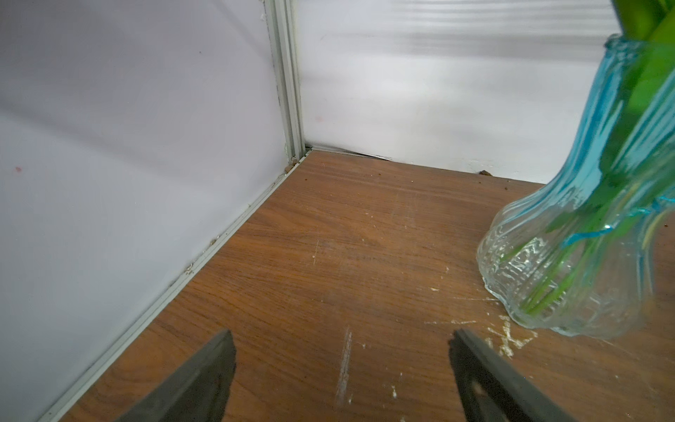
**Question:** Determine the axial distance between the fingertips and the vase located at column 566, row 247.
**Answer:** 79 mm.

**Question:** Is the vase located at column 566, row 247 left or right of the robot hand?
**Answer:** Right.

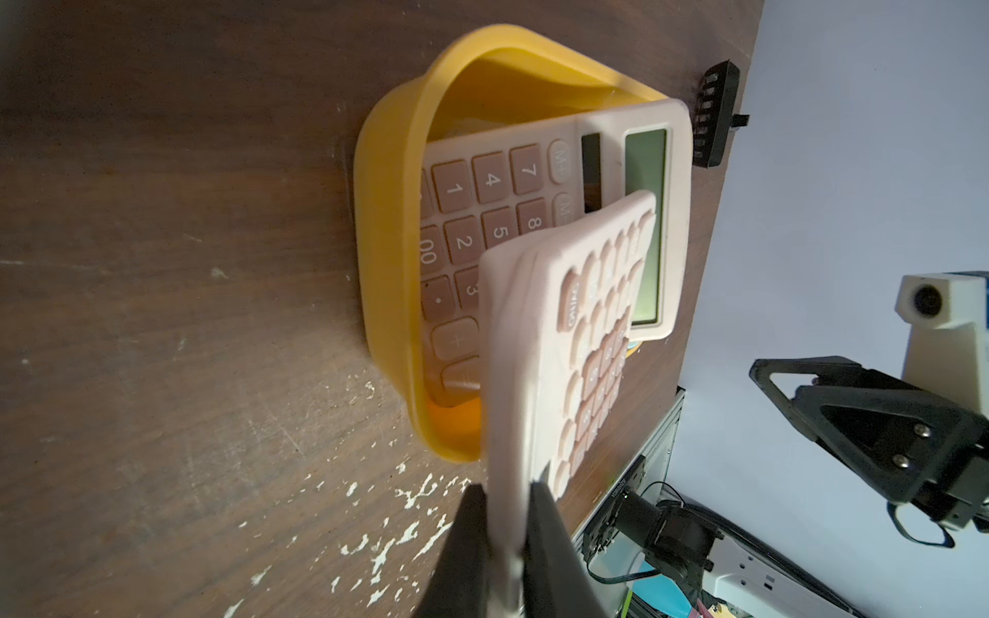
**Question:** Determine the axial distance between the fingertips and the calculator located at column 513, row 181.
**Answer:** 87 mm.

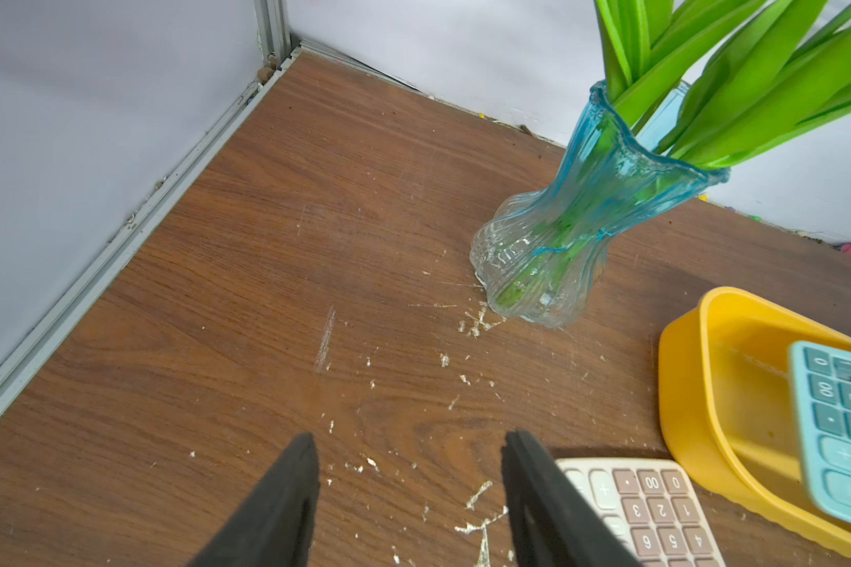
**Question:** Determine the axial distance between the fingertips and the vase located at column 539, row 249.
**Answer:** 182 mm.

